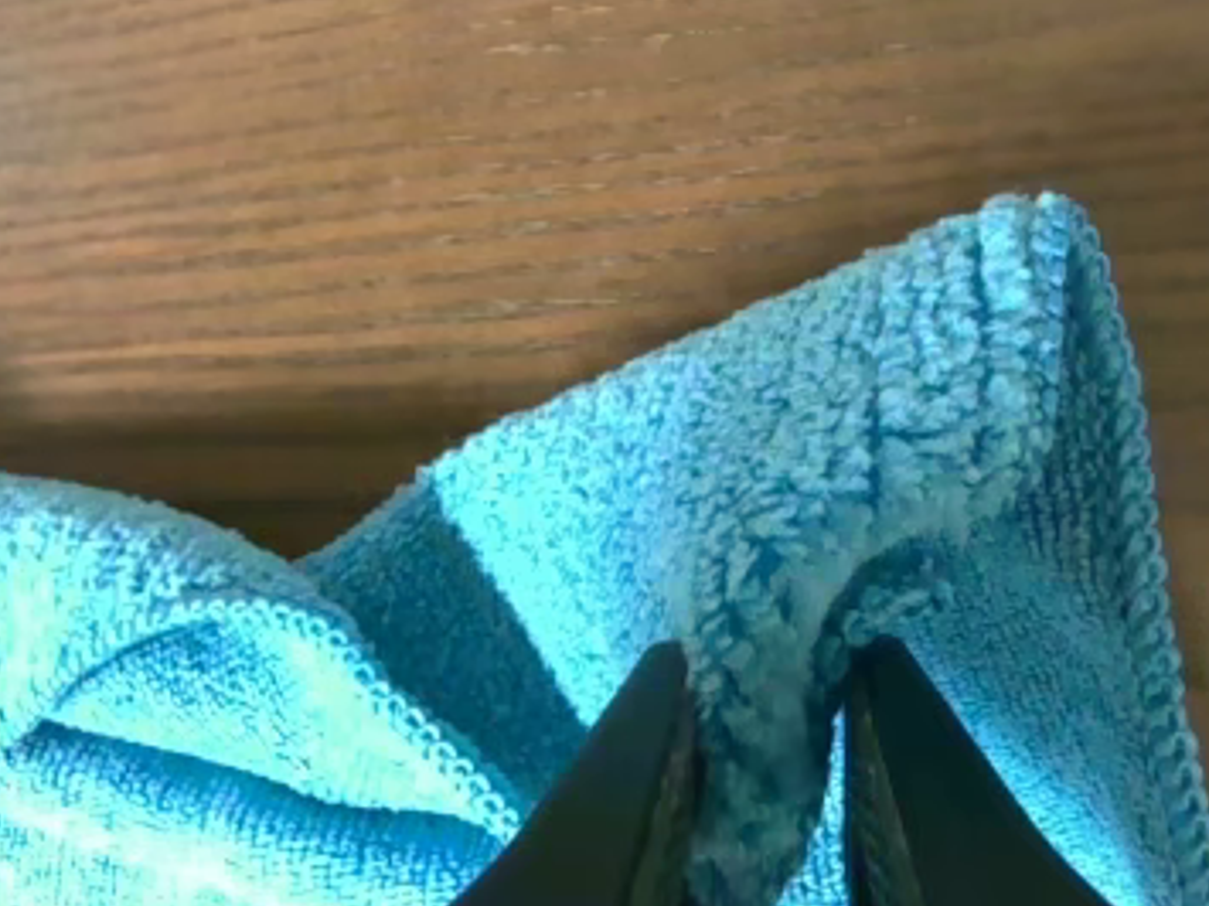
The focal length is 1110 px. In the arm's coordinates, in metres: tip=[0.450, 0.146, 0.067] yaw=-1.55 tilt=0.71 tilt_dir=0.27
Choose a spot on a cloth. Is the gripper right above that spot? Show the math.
Cloth: at (63, 716)
Going straight down, the gripper lands at: (757, 724)
Error right in the image: about -0.117 m
Error up in the image: about -0.007 m
Image right, in the arm's axes = (cos(yaw), sin(yaw)) = (cos(-1.55), sin(-1.55)) = (0.021, -1.000)
Image up, in the arm's axes = (-sin(yaw), cos(yaw)) = (1.000, 0.021)
Move = error right * image right + error up * image up = -0.117 * (0.021, -1.000) + (-0.007) * (1.000, 0.021) = (-0.009, 0.117) m
Target = tip + move = (0.450, 0.146) + (-0.009, 0.117) = (0.441, 0.263) m
Length of the move = sqrt((-0.009)^2 + 0.117^2) = 0.117 m
Lined up (within 0.02 m)? 0.117 >= 0.02, so no
